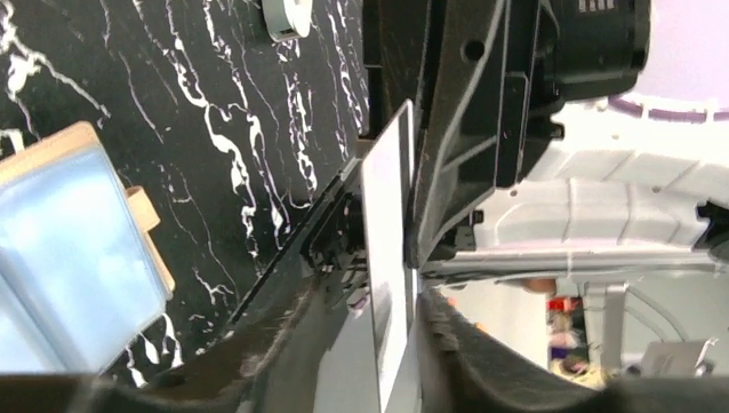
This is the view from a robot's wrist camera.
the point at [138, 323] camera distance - 254 mm
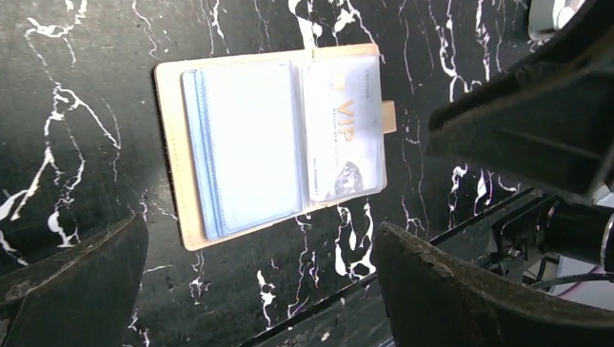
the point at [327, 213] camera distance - 292 mm
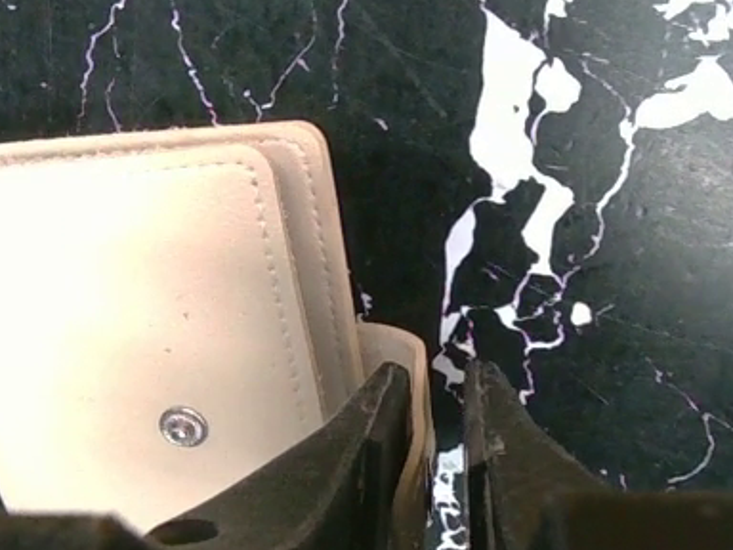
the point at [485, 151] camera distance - 145 mm
